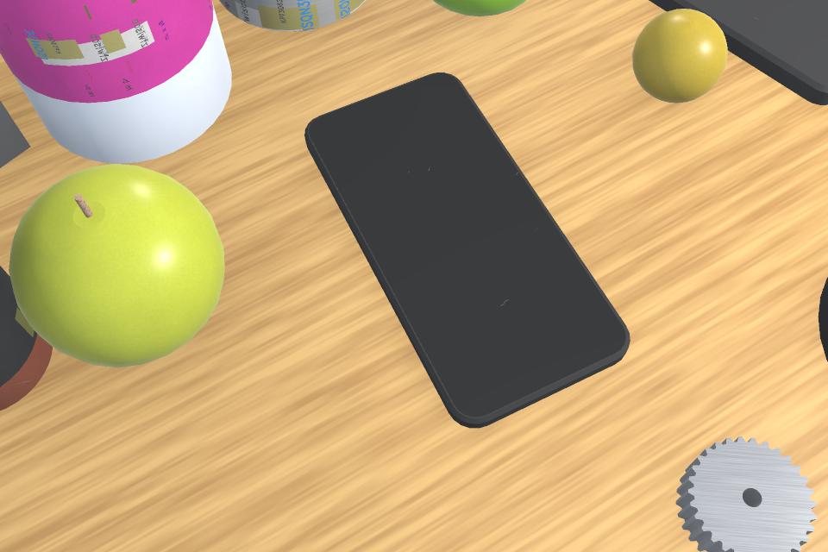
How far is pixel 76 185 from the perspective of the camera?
0.28 m

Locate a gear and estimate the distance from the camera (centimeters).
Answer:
(750, 484), 28.1 centimeters

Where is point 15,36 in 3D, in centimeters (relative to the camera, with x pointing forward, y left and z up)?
(30.5, 14.5, 8.7)

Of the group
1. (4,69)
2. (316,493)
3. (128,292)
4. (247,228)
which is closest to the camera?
(128,292)

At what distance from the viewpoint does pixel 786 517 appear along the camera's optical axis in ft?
0.91

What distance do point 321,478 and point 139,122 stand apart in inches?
6.47

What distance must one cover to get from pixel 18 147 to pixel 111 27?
9.5cm

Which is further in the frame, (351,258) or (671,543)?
(351,258)

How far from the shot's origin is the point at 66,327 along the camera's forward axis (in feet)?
0.90

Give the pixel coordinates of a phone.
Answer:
[464, 249]

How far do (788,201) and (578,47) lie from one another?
4.69 inches

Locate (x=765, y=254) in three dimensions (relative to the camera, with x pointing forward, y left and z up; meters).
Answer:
(0.343, -0.143, 0.009)

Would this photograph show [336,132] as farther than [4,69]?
No

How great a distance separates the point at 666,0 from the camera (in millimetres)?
402

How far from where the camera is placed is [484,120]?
367 mm

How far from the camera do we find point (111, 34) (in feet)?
1.01

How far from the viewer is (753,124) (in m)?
0.38

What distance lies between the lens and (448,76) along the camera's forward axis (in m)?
0.38

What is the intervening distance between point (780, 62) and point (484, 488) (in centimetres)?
23.5
